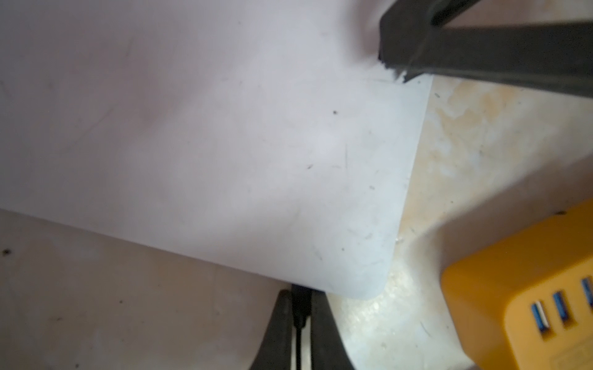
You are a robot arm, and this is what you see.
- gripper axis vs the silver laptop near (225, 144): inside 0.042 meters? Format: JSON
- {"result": false}
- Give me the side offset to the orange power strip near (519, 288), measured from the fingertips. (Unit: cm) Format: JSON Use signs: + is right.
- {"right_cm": 8.4}
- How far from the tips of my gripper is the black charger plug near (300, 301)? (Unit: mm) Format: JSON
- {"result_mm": 5}
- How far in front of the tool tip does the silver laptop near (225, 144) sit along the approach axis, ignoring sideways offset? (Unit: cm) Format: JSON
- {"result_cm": 1.9}
